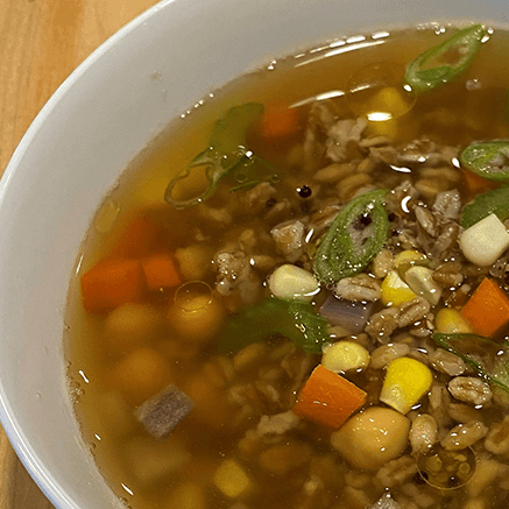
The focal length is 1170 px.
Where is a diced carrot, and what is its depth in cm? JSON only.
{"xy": [329, 398], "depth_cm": 18.5}
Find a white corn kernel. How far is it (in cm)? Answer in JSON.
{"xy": [485, 241], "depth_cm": 19.3}
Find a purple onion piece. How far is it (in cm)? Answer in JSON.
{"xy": [346, 313], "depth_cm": 19.2}
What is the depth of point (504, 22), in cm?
22.0
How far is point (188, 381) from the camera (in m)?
0.191
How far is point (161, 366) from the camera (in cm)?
19.3
